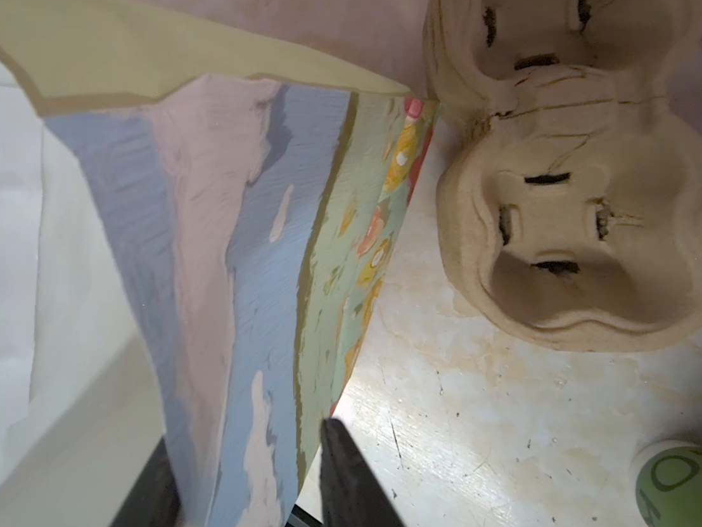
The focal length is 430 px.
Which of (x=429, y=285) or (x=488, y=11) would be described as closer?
(x=488, y=11)

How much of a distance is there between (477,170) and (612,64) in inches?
3.41

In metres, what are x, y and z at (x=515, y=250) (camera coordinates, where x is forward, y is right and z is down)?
(0.273, 0.090, -0.009)

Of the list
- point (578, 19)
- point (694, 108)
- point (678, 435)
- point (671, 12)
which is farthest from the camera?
point (678, 435)

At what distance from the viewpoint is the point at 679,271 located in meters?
0.24

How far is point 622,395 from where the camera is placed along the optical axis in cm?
36.7

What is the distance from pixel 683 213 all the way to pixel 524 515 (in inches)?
9.78

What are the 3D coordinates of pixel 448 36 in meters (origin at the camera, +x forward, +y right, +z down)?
(0.224, 0.049, -0.110)

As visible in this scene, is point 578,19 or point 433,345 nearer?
point 578,19

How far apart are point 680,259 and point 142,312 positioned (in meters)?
0.25

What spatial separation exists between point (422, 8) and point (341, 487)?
0.35m

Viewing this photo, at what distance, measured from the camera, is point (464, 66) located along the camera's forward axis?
0.737 ft

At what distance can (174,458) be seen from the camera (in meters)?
0.07

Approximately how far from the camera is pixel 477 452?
0.38m

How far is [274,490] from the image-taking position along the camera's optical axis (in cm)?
12.4

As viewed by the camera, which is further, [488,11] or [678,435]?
[678,435]

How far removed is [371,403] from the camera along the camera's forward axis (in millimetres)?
379

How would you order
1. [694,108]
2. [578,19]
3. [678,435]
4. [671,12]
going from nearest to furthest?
[671,12], [578,19], [694,108], [678,435]

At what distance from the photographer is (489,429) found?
37.5 cm

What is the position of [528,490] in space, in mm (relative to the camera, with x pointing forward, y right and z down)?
(379, 124, 153)

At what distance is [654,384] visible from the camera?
365mm

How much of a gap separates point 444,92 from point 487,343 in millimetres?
192

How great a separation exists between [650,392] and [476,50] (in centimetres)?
26.5
